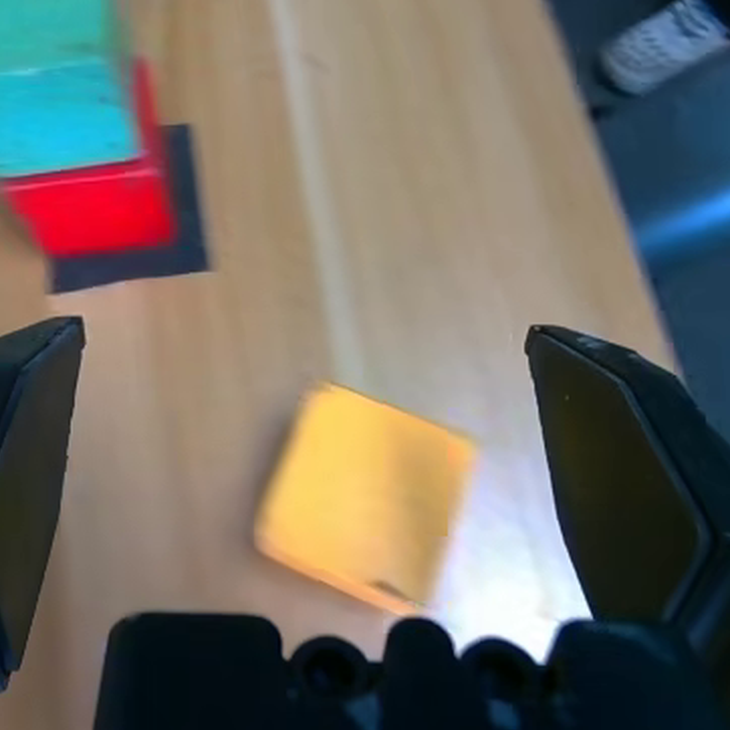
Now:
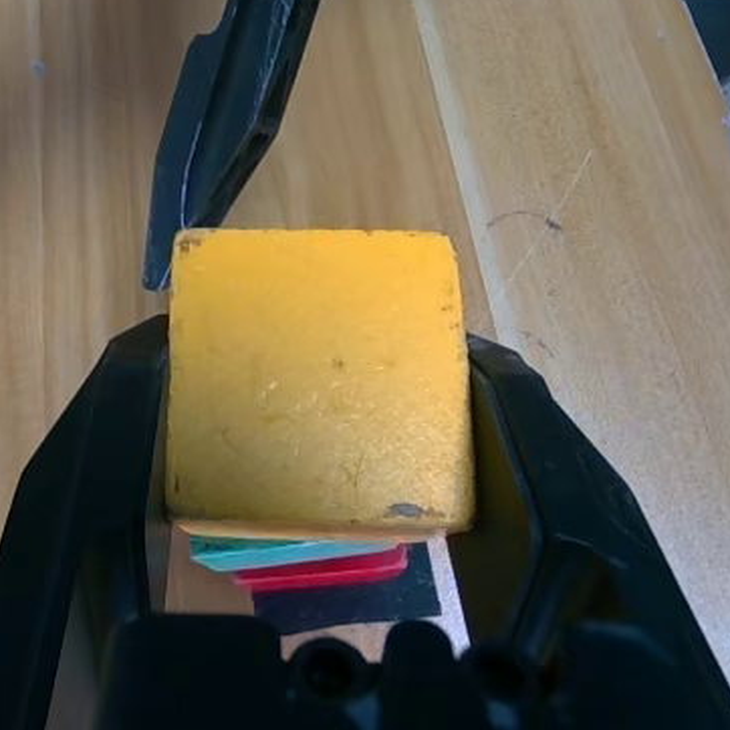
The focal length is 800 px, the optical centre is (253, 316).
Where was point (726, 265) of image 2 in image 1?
[487, 2]
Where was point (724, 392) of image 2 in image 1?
[474, 97]
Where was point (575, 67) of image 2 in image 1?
out of view
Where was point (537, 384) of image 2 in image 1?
on the gripper
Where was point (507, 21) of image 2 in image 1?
out of view
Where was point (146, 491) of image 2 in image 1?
on the gripper
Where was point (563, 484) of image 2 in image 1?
on the gripper
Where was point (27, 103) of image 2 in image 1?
out of view
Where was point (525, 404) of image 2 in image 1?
on the gripper
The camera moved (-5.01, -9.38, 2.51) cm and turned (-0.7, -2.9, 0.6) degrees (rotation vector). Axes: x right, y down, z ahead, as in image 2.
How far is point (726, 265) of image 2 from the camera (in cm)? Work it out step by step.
Match in image 1: (487, 2)
Lens distortion: small
Corrected for the turn = (487, 2) rotated by (0.7, 2.9, -0.6) degrees = (529, -17)
Shift in y = -17 - 265 = -282 px
Pixels from centre = -17 - 316 = -333 px
Depth = (focal length * move down - pixels from centre * move ahead) / shift = (800 * (-9.38) - (-333) * 2.51) / (-282) = (-7504 - (-835.83)) / (-282) = -6668.17 / (-282) = 23.6 cm
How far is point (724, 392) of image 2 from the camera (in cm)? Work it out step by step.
Match in image 1: (474, 97)
Lens distortion: small
Corrected for the turn = (474, 97) rotated by (0.7, 2.9, -0.6) degrees = (517, 80)
Shift in y = 80 - 392 = -312 px
Pixels from centre = 80 - 316 = -236 px
Depth = (focal length * move down - pixels from centre * move ahead) / shift = (800 * (-9.38) - (-236) * 2.51) / (-312) = (-7504 - (-592.36)) / (-312) = -6911.64 / (-312) = 22.2 cm
